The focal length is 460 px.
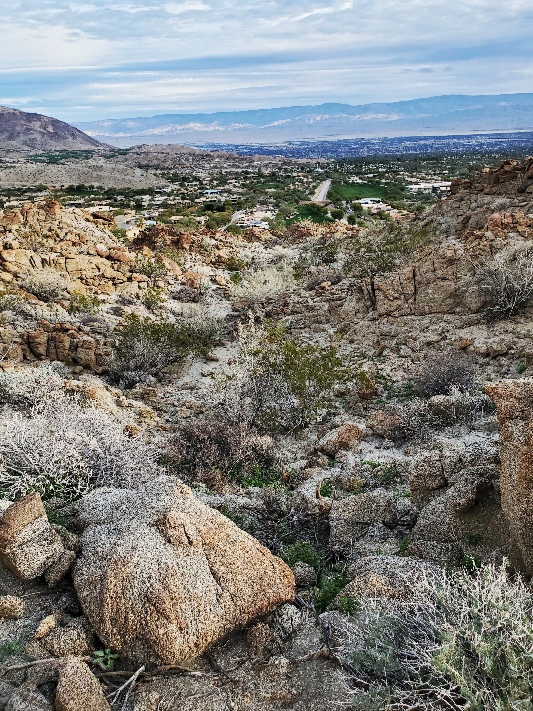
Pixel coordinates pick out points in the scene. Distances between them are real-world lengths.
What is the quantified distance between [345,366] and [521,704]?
9116mm

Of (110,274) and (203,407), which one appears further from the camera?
(110,274)

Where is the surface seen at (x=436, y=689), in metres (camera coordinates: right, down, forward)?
(0.81, 1.60, 2.21)

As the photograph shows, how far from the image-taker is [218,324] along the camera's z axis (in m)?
14.8

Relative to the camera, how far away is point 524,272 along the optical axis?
994 cm

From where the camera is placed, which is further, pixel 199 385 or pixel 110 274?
pixel 110 274

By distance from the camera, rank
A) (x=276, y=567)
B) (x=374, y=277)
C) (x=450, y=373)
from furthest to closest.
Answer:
(x=374, y=277)
(x=450, y=373)
(x=276, y=567)

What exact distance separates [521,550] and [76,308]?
13.6 metres

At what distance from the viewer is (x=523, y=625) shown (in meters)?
2.26

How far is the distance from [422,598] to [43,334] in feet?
34.4

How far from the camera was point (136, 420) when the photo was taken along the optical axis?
829cm

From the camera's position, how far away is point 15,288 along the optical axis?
14641 millimetres

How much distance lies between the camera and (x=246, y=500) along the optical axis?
17.9 feet

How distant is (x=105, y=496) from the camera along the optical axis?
4.29 m

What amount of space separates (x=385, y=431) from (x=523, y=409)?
14.6 feet

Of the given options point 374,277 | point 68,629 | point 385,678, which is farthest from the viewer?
point 374,277

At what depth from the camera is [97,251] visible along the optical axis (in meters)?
18.2

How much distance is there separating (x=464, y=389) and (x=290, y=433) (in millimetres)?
3109

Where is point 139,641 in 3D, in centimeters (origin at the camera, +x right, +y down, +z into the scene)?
(-77, 173, 280)

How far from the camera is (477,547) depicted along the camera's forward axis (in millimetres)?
3512

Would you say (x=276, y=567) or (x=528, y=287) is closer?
(x=276, y=567)

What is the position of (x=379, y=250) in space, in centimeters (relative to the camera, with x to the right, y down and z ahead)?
(376, -347, 1534)

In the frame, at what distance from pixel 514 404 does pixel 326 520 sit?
88.2 inches
